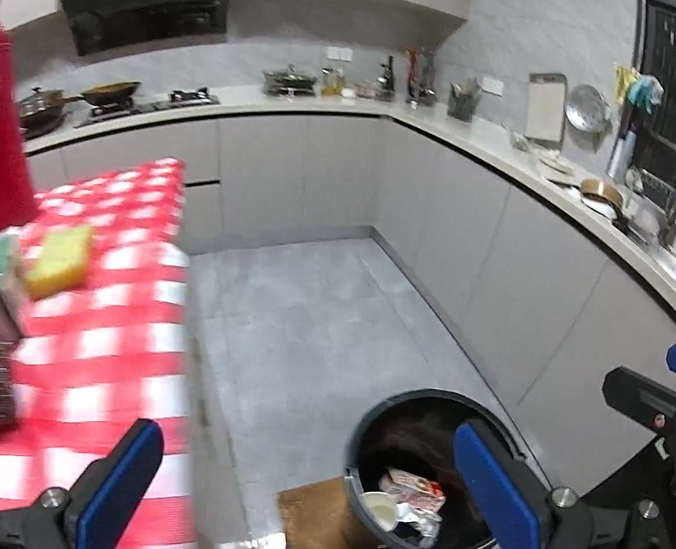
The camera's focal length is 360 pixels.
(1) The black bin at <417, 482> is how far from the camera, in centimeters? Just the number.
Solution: 50.9
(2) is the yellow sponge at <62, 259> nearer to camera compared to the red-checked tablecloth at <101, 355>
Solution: No.
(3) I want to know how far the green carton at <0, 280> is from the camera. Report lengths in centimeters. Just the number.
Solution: 18.4
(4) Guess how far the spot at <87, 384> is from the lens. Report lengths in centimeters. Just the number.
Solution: 18.3
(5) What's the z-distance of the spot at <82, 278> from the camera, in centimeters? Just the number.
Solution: 26.0
